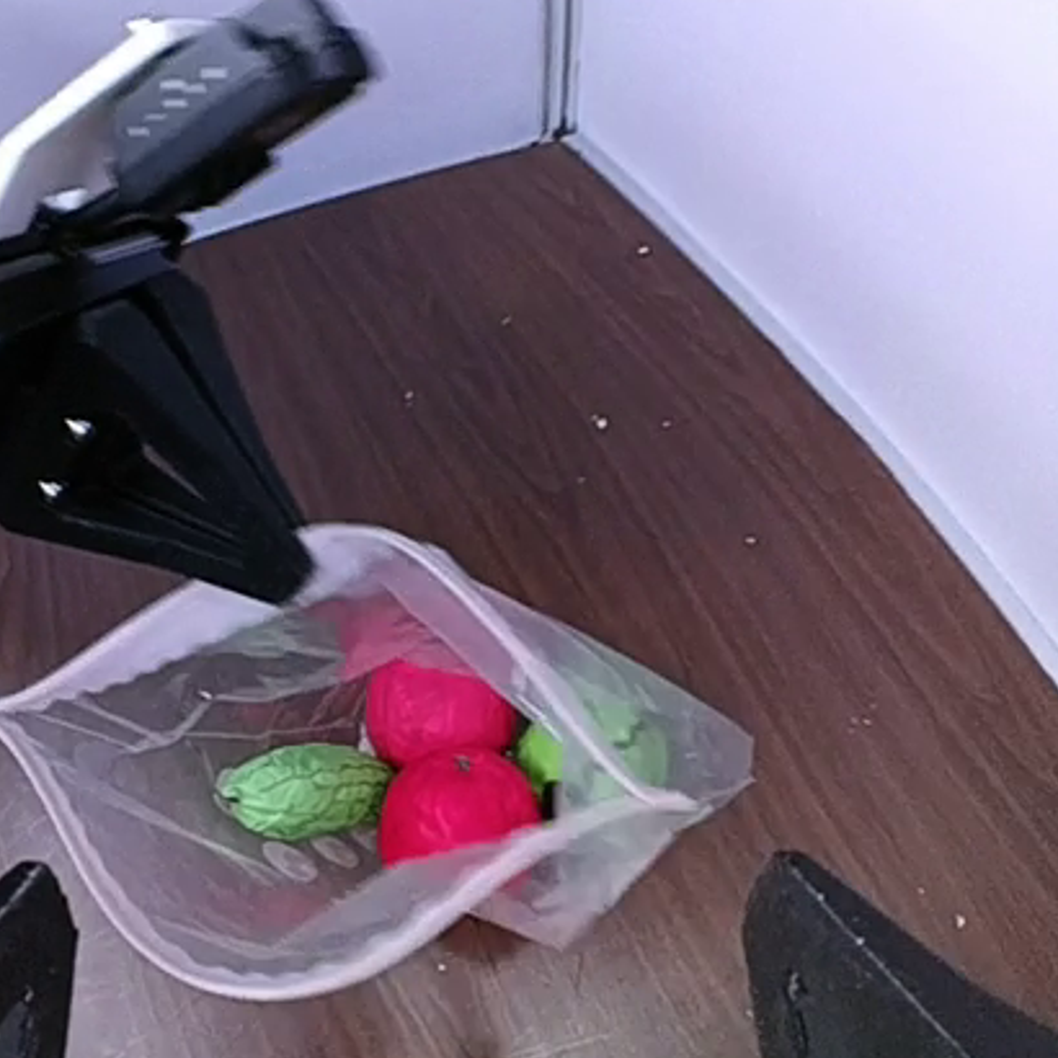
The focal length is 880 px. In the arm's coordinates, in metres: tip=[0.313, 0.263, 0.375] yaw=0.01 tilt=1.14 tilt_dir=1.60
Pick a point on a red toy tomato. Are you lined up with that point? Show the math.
Red toy tomato: pixel (465, 798)
Spot straight below the gripper: (440, 1047)
Offset right in the picture ~ 0.013 m
Offset up in the picture ~ 0.108 m
Picture right, in the arm's axes = (cos(yaw), sin(yaw)) = (cos(0.01), sin(0.01)) = (1.000, 0.010)
Picture up, in the arm's axes = (-sin(yaw), cos(yaw)) = (-0.010, 1.000)
Move = offset right * picture right + offset up * picture up = 0.013 * (1.000, 0.010) + 0.108 * (-0.010, 1.000) = (0.012, 0.108) m
Goal = tip + move = (0.313, 0.263) + (0.012, 0.108) = (0.325, 0.371) m
Length of the move = sqrt(0.012**2 + 0.108**2) = 0.109 m
Lined up (within 0.02 m)? 0.109 >= 0.02, so no
